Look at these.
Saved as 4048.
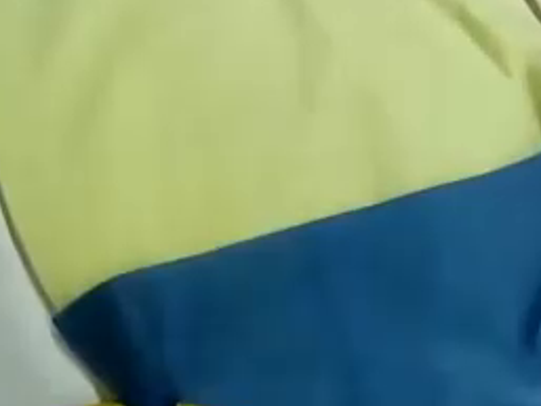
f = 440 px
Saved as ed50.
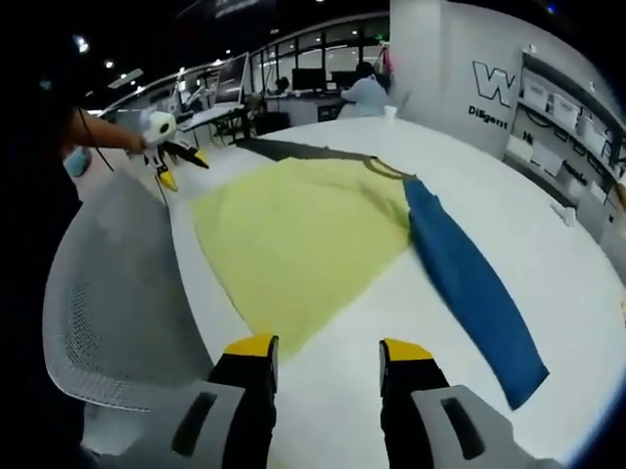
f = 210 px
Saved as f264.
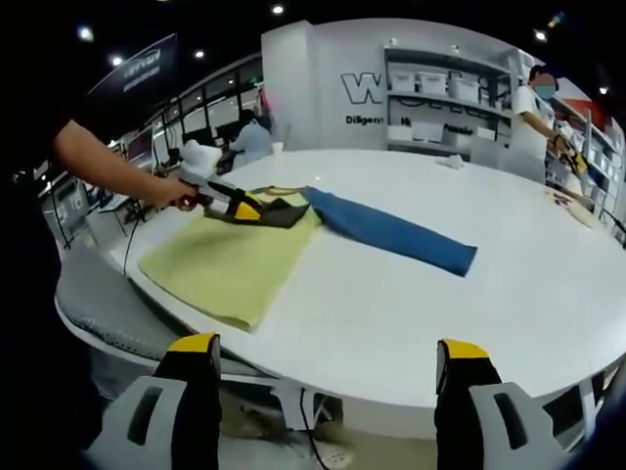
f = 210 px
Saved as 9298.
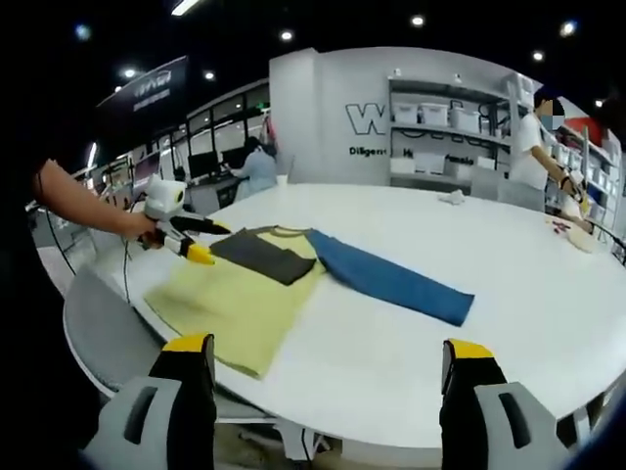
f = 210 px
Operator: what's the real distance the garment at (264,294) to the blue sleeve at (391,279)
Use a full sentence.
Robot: A straight line from the garment at (264,294) to the blue sleeve at (391,279) would be 9.3 inches long.
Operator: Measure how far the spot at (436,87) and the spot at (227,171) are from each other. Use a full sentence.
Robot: The estimated distance from the spot at (227,171) to the spot at (436,87) is 113.1 inches.
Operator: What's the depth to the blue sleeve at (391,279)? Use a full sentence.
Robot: From the viewpoint of this photo, the blue sleeve at (391,279) is 14.8 inches away.
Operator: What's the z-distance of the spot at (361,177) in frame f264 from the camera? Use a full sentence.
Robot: The spot at (361,177) in frame f264 has a depth from the camera of 25.4 inches.
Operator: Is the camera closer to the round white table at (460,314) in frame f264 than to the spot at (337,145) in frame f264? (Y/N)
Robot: Y
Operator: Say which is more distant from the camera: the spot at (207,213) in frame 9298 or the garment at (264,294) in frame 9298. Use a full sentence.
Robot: Of the spot at (207,213) in frame 9298 and the garment at (264,294) in frame 9298, the one sitting further away is the spot at (207,213) in frame 9298.
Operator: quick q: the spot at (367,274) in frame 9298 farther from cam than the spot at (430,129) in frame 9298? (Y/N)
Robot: N
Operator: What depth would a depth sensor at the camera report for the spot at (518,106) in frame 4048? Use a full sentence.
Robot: The spot at (518,106) in frame 4048 appears at a camera distance of 8.6 inches.
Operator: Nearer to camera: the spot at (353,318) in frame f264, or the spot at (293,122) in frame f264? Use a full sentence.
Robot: Depth-wise, of the spot at (353,318) in frame f264 and the spot at (293,122) in frame f264, the nearer is the spot at (353,318) in frame f264.
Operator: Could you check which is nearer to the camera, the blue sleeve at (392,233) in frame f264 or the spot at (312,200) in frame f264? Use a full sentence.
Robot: For the blue sleeve at (392,233) in frame f264 versus the spot at (312,200) in frame f264, closer to the camera is the blue sleeve at (392,233) in frame f264.
